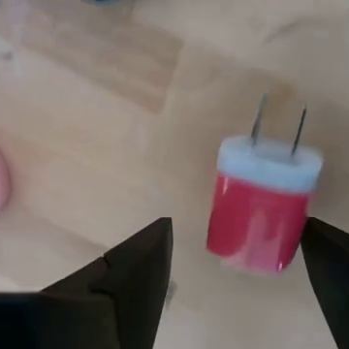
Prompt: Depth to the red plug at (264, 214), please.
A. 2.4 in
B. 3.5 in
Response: B. 3.5 in

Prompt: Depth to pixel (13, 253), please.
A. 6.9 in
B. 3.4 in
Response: A. 6.9 in

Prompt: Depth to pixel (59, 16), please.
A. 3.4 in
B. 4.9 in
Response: B. 4.9 in

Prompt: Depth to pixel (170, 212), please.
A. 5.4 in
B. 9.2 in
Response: A. 5.4 in

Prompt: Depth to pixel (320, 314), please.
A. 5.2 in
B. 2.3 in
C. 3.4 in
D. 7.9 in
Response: A. 5.2 in

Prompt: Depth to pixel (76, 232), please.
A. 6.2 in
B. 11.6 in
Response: A. 6.2 in

